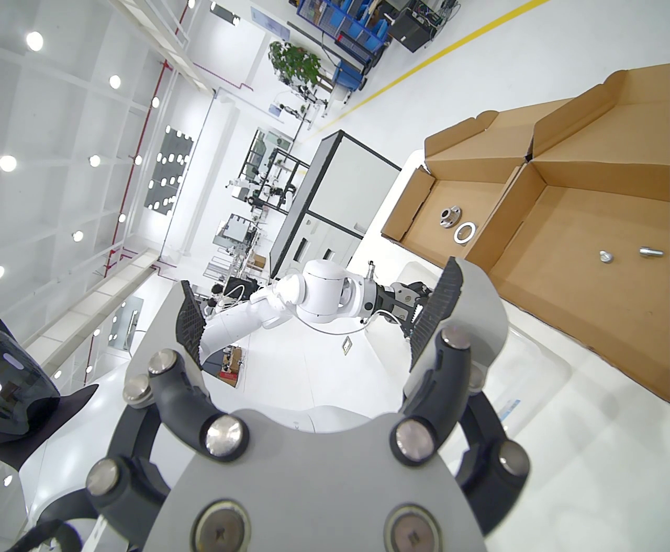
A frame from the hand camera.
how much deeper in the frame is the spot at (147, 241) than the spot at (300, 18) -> 118.3 cm
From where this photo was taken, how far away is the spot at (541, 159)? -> 36.5 cm
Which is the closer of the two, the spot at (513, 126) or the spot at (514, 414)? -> the spot at (514, 414)
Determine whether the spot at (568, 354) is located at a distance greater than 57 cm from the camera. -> no
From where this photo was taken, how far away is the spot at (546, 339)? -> 33.1 cm
